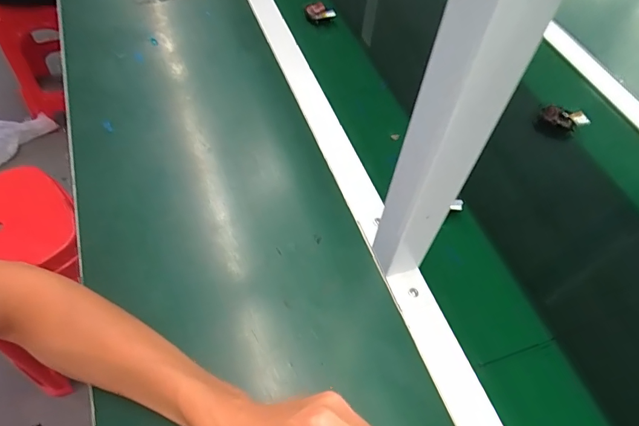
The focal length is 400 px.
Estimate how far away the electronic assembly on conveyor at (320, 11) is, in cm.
66.6
